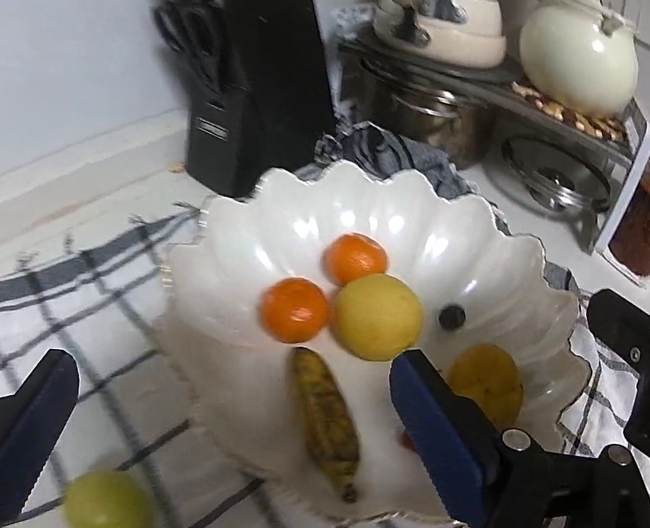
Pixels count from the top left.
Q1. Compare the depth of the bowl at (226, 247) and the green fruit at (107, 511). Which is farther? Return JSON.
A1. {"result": "bowl"}

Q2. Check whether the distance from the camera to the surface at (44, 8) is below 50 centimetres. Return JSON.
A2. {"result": true}

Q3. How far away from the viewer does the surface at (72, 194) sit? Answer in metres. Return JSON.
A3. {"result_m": 0.363}

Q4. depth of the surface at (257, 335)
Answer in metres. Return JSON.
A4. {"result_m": 0.287}

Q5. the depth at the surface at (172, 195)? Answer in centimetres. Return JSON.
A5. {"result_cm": 40.9}

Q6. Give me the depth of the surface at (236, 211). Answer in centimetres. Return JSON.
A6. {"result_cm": 30.7}

